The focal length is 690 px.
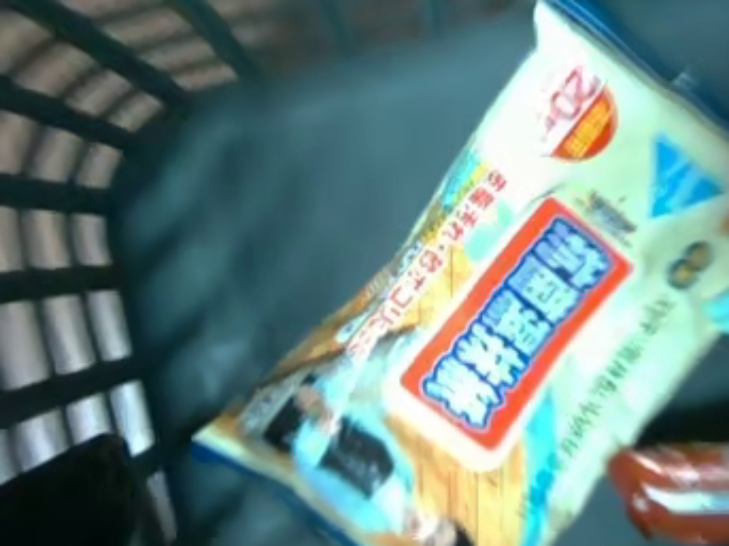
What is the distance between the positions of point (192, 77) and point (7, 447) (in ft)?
0.434

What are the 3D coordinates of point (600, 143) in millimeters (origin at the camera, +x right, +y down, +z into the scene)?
(82, -45, 230)

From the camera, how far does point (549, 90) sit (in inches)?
9.25

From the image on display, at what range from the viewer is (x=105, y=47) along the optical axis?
0.720 ft

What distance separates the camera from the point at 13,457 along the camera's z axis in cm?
21.1

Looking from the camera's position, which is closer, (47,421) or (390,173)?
(47,421)

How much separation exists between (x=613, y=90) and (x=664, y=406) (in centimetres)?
12.5

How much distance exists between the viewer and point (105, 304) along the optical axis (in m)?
0.264

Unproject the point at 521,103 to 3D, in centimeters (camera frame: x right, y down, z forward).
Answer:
(5.6, -6.0, 23.7)

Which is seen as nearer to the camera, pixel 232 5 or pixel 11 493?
pixel 11 493

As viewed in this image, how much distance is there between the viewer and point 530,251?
23.4cm

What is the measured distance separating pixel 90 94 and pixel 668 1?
21.9cm

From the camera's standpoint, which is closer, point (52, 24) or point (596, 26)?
point (52, 24)

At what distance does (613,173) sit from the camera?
0.751 feet

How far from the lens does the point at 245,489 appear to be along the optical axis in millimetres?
289

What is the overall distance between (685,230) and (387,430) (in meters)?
0.126

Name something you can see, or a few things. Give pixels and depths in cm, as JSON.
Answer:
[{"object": "blurred packet", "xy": [517, 306], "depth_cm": 23.7}]

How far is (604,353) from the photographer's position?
0.241 m
